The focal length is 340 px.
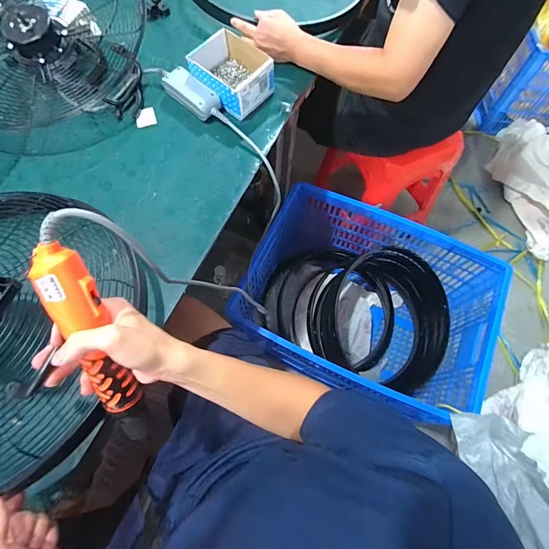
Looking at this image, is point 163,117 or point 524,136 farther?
point 524,136

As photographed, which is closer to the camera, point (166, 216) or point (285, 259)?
point (166, 216)

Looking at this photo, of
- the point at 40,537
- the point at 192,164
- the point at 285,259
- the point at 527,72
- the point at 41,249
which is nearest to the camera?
the point at 41,249

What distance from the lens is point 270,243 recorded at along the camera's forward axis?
3.231ft

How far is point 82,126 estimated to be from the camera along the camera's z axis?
0.662m

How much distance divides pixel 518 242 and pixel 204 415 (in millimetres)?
1416

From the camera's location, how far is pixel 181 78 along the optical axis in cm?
65.4

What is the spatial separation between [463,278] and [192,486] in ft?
3.124

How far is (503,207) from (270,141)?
1.282 m

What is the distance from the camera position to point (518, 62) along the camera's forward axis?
1.381 m

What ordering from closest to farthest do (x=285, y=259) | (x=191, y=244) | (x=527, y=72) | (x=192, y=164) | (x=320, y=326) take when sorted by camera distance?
(x=191, y=244) → (x=192, y=164) → (x=320, y=326) → (x=285, y=259) → (x=527, y=72)

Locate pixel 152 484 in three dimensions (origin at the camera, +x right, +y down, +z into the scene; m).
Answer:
(-0.198, 0.341, 0.550)

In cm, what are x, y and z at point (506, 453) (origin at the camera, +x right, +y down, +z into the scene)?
(46.3, 35.8, 67.8)

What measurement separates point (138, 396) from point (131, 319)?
91 mm

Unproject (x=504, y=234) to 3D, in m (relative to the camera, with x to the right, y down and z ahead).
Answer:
(0.946, -0.166, 1.396)

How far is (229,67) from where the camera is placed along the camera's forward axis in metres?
0.693

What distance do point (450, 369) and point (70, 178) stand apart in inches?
41.07

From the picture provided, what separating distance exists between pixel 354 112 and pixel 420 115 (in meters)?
0.160

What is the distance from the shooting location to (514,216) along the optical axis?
56.80 inches

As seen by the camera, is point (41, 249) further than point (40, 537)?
No

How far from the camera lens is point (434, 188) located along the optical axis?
1159 millimetres

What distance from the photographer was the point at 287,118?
68.9cm

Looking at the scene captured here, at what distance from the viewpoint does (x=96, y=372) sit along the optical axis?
0.338m
